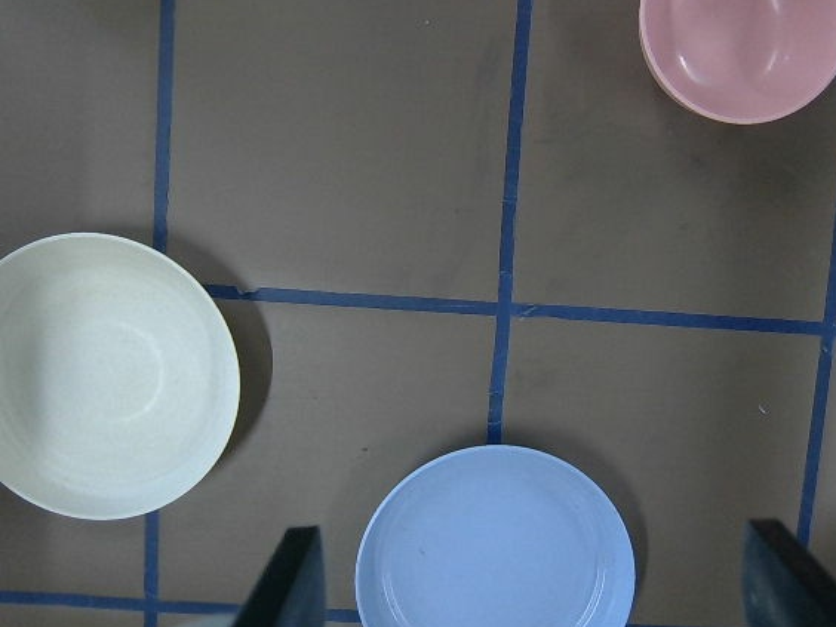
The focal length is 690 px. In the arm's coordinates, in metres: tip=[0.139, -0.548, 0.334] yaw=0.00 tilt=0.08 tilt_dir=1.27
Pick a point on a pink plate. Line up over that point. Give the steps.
Pink plate: at (746, 15)
Going straight down, the gripper lands at: (485, 353)
Error right in the picture ≈ 0.184 m
Error up in the picture ≈ 0.232 m
Picture right, in the arm's axes = (cos(yaw), sin(yaw)) = (cos(0.00), sin(0.00)) = (1.000, 0.000)
Picture up, in the arm's axes = (-sin(yaw), cos(yaw)) = (0.000, 1.000)
Move = error right × picture right + error up × picture up = 0.184 × (1.000, 0.000) + 0.232 × (0.000, 1.000) = (0.184, 0.232) m
Target = tip + move = (0.139, -0.548) + (0.184, 0.232) = (0.323, -0.316) m
Distance to move = √(0.184² + 0.232²) = 0.296 m
Lined up already (within 0.02 m)? 0.296 ≥ 0.02, so no
